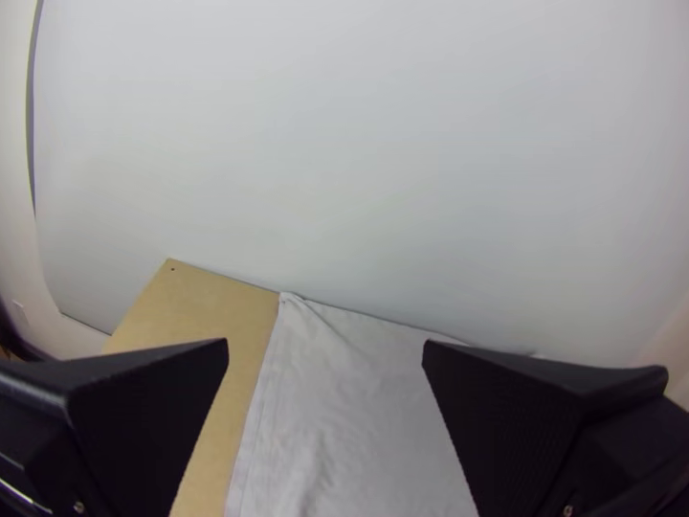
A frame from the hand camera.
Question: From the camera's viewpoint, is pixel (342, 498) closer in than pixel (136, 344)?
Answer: Yes.

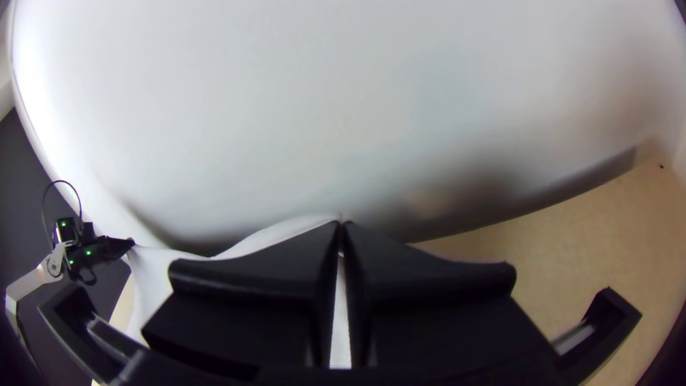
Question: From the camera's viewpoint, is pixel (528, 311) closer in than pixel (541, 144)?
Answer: Yes.

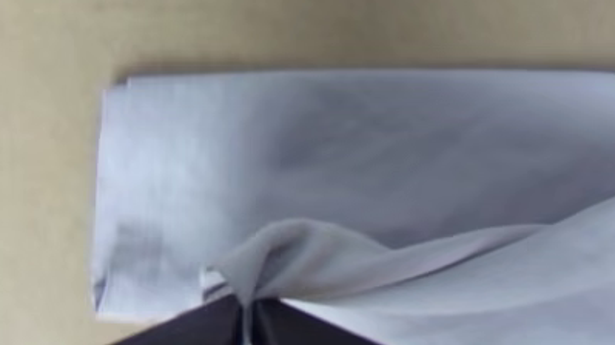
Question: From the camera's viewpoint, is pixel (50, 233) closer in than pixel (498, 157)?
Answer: Yes.

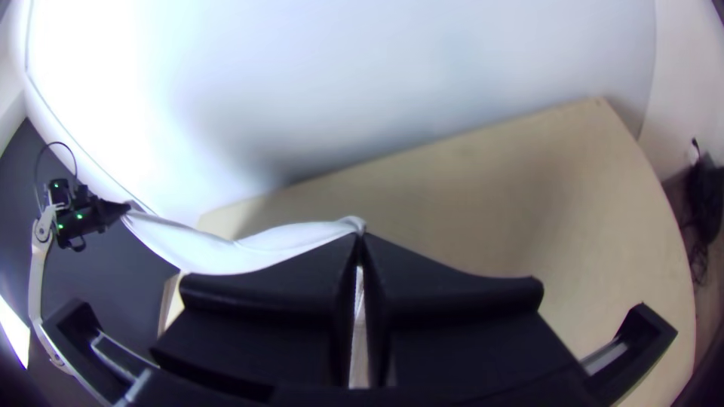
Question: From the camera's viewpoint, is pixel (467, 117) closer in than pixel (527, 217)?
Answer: No.

